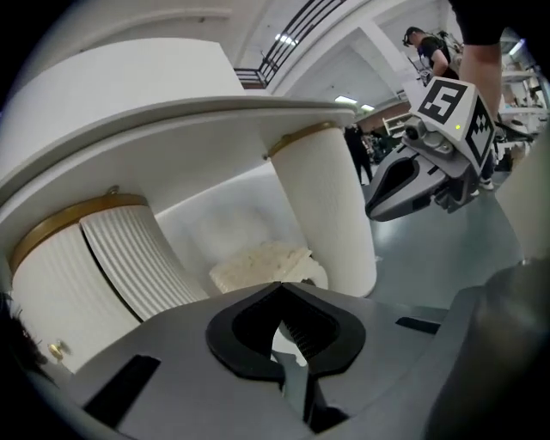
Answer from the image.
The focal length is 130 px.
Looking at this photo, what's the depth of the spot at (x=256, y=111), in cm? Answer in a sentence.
It's roughly 16.1 centimeters from the lens.
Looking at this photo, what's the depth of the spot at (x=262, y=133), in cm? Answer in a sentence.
It's roughly 24.6 centimeters from the lens.
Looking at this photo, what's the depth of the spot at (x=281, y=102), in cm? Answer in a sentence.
It's roughly 17.2 centimeters from the lens.
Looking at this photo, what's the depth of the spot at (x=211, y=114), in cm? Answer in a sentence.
It's roughly 12.3 centimeters from the lens.
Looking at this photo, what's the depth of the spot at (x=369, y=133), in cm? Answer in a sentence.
It's roughly 447.0 centimeters from the lens.
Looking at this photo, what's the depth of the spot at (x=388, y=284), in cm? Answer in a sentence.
It's roughly 44.4 centimeters from the lens.
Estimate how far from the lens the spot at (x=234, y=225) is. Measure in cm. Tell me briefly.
Estimated at 64.2 centimeters.
